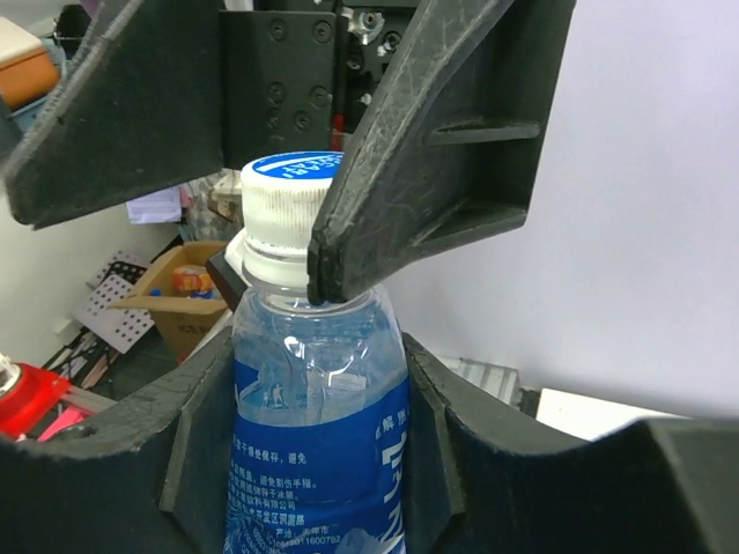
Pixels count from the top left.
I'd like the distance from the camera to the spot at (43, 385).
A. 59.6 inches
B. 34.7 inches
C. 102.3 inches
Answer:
B
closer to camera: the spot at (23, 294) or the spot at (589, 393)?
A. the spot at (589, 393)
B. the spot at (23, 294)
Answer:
A
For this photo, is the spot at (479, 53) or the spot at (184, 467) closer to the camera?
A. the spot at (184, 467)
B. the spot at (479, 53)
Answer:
A
